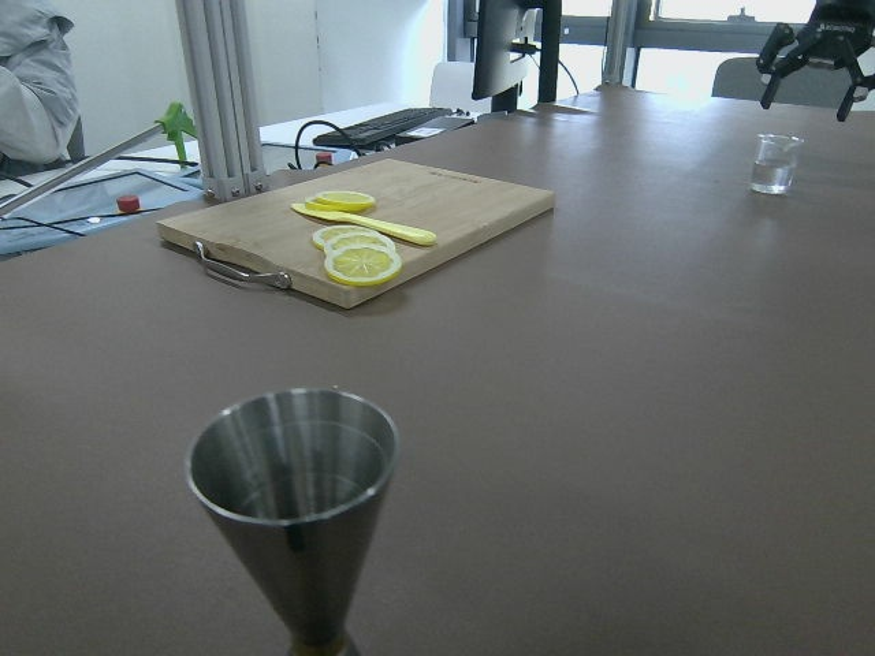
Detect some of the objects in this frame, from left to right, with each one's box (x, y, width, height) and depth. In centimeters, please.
1. red bottle cap: [116, 195, 25, 18]; 86.7 cm
2. wooden cutting board: [157, 159, 397, 150]; 55.4 cm
3. yellow knife: [291, 202, 145, 44]; 53.2 cm
4. lemon slice: [306, 190, 70, 23]; 60.6 cm
5. lemon slice: [312, 224, 67, 26]; 53.3 cm
6. lemon slice: [324, 245, 78, 42]; 47.9 cm
7. lemon slice: [324, 231, 72, 22]; 52.3 cm
8. computer monitor: [472, 0, 90, 112]; 125.1 cm
9. clear glass cup: [751, 134, 53, 60]; 74.8 cm

